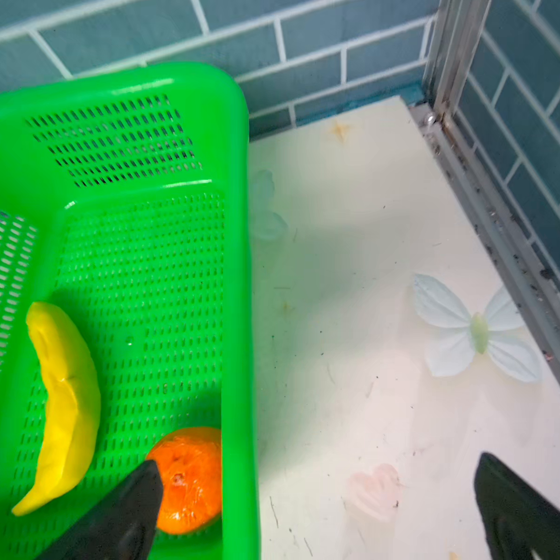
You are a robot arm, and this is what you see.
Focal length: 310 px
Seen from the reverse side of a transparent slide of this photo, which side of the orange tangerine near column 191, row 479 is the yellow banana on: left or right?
right
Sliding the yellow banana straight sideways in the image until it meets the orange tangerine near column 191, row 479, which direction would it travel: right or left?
right
